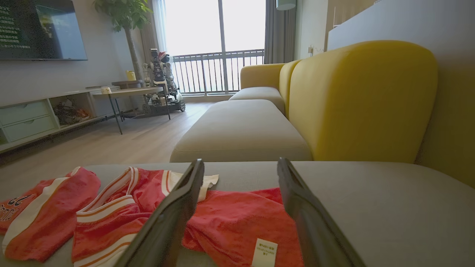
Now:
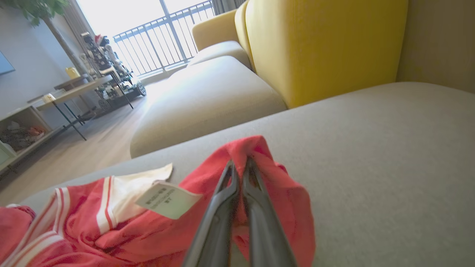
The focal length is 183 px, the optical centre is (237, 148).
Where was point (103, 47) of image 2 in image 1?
[164, 63]
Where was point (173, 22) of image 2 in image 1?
[227, 59]
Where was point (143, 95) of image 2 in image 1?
[181, 111]
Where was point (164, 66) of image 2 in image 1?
[207, 92]
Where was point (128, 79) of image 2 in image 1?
[174, 94]
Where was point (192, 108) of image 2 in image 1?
[231, 136]
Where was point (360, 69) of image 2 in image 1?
[382, 144]
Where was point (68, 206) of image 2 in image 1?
[136, 182]
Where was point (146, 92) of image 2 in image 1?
[185, 109]
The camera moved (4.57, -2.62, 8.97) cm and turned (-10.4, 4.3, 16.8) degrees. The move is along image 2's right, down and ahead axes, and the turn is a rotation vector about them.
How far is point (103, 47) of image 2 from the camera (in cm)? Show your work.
Same point in image 1: (164, 63)
Lens distortion: small
Corrected for the turn = (164, 63) rotated by (10.4, -4.3, -16.8) degrees = (109, 46)
Parallax in x = 109 − 103 = 6 px, too small to triangulate
Depth by eye ≈ 239.1 cm
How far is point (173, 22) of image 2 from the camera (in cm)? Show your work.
Same point in image 1: (227, 59)
Lens distortion: small
Corrected for the turn = (227, 59) rotated by (10.4, -4.3, -16.8) degrees = (177, 22)
Parallax in x = 177 − 173 = 4 px, too small to triangulate
Depth by eye ≈ 321.2 cm
